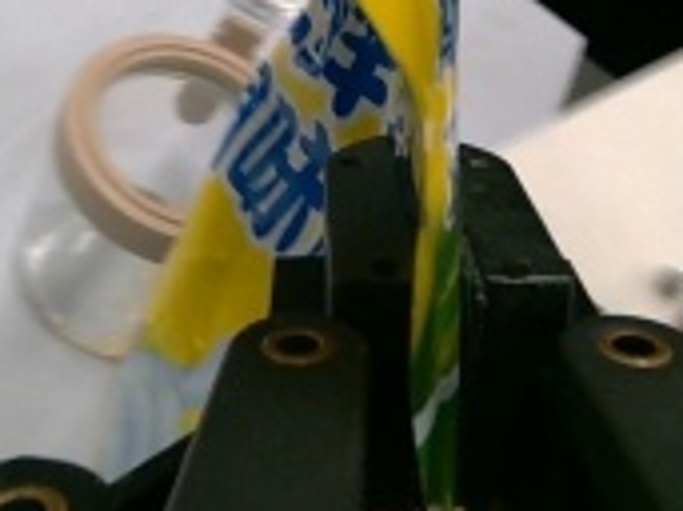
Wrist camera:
Question: How far back from the lens is point (673, 153)?
Answer: around 174 mm

Question: Would you say point (37, 201) sits under 600 mm away from the camera?
Answer: yes

Question: Find the distance between point (673, 153) and point (381, 305).
Answer: around 114 mm

Question: please estimate depth for point (493, 269)
Answer: around 81 mm

